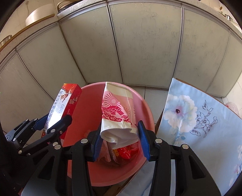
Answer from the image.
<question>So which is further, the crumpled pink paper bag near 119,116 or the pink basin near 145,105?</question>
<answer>pink basin</answer>
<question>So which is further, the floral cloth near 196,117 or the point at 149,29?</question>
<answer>point at 149,29</answer>
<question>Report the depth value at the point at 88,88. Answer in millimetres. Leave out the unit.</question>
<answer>229</answer>
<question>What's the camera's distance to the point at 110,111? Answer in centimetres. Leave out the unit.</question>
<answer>10.9</answer>
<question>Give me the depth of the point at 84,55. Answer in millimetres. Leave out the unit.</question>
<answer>625</answer>
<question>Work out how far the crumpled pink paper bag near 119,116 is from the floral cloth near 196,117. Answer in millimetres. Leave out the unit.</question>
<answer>160</answer>
